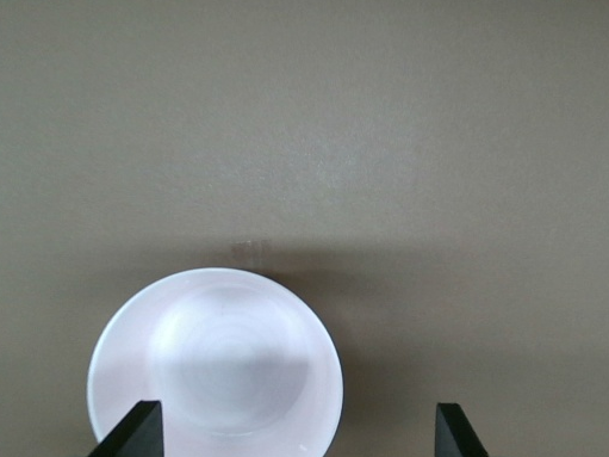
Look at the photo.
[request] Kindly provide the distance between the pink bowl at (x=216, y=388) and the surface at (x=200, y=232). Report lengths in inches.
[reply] Around 3.5in.
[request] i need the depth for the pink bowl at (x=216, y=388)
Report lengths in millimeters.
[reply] Depth: 261mm.
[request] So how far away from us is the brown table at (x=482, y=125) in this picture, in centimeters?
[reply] Maybe 25.9cm.
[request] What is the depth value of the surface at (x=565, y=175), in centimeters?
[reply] Its depth is about 26.0cm.
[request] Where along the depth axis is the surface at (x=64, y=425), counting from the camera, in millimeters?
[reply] The surface at (x=64, y=425) sits about 262mm away.
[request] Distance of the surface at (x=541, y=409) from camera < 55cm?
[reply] yes
